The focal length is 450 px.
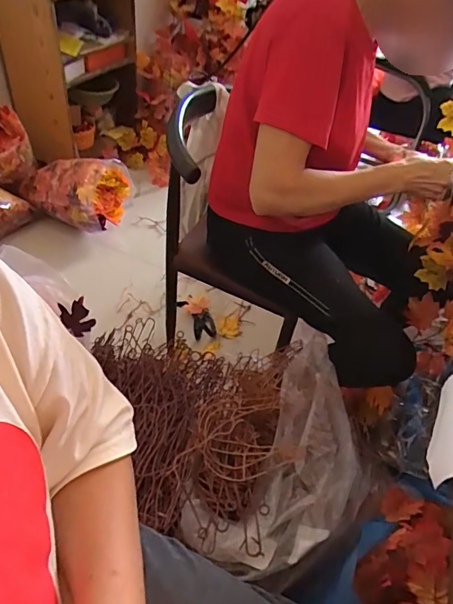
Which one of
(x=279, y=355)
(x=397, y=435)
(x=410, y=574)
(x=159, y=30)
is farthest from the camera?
(x=159, y=30)

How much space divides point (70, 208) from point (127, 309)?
19.11 inches

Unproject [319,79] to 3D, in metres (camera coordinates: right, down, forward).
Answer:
(0.185, -0.444, 0.889)

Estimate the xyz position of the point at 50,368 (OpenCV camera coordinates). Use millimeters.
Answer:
(-110, 42, 280)

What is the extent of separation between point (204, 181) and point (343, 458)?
30.43 inches

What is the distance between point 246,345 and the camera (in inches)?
60.17

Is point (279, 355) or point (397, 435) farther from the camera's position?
point (279, 355)

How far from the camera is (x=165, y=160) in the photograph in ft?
7.364

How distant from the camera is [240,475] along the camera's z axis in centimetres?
83.8

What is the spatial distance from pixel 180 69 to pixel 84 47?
510 mm

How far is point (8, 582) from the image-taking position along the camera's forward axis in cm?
23.7

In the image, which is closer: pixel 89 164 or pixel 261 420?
pixel 261 420

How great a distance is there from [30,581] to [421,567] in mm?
811

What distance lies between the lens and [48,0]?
1.620 meters

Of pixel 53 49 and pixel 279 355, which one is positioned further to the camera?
pixel 53 49

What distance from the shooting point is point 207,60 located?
2.490 meters

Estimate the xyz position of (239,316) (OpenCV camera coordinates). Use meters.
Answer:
(0.046, 0.052, 1.576)

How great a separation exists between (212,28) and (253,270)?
81.19 inches

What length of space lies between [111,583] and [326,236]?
977 mm

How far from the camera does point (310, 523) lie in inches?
32.92

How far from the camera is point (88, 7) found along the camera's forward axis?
203.1 centimetres

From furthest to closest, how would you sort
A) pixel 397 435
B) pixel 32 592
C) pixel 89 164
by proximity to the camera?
1. pixel 89 164
2. pixel 397 435
3. pixel 32 592

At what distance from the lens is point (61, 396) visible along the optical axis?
0.285 metres
